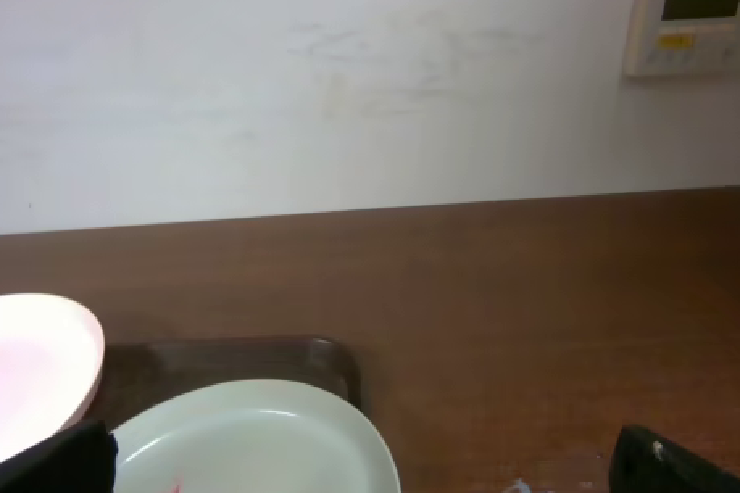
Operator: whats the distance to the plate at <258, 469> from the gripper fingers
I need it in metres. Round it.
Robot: approx. 0.23 m
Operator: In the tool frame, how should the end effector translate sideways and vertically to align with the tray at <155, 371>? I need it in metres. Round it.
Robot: left 0.15 m and down 0.16 m
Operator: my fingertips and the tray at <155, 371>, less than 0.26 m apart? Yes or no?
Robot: no
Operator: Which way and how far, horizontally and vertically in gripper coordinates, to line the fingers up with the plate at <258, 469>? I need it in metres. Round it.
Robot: left 0.06 m and down 0.17 m
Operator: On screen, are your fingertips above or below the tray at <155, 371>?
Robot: below
